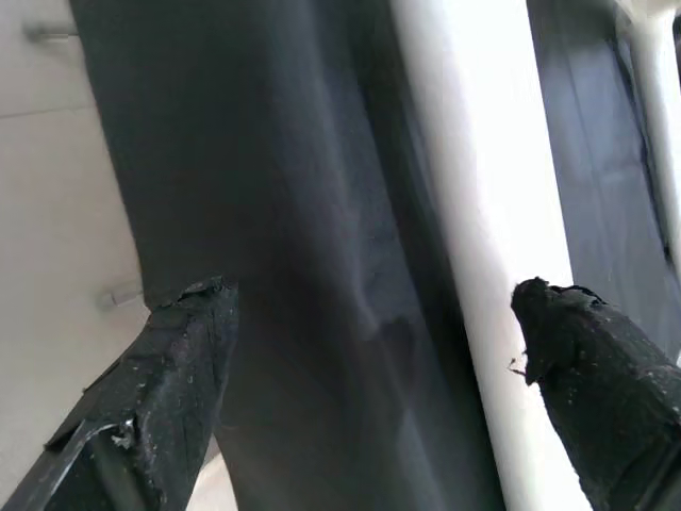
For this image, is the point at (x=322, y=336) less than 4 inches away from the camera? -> No.
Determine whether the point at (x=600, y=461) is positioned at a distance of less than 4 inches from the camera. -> Yes.
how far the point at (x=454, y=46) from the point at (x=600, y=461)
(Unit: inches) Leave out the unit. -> 3.9
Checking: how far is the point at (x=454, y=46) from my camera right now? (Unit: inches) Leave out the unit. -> 4.5
